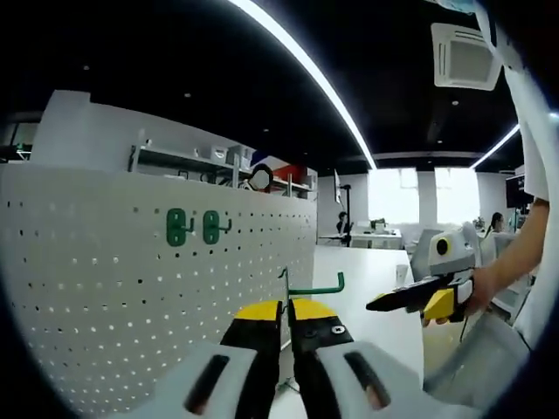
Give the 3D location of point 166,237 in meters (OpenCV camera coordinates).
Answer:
(-0.131, 0.028, 0.180)

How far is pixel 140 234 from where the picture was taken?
153 millimetres

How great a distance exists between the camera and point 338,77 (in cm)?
191.9

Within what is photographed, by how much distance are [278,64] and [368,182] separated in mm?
4545

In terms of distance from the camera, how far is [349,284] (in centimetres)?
82.6

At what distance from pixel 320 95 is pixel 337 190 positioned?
151.7 cm

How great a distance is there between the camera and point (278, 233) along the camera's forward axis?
357mm

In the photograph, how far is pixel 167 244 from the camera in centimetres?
18.0

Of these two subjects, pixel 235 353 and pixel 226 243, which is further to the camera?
pixel 226 243

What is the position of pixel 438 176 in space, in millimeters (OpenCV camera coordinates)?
(4893, -1134, 4114)

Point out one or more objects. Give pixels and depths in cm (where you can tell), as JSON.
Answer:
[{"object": "square air vent", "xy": [465, 56]}, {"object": "shelf", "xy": [188, 161], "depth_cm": 223.4}, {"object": "long strip light", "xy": [307, 63], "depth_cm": 138.5}]

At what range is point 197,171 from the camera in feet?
8.959

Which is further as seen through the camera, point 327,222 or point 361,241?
point 327,222

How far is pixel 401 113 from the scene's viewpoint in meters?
2.505

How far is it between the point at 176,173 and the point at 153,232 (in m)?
2.802

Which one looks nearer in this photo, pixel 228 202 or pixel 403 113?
pixel 228 202

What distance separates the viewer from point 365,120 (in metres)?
2.978

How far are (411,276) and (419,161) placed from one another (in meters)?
5.265
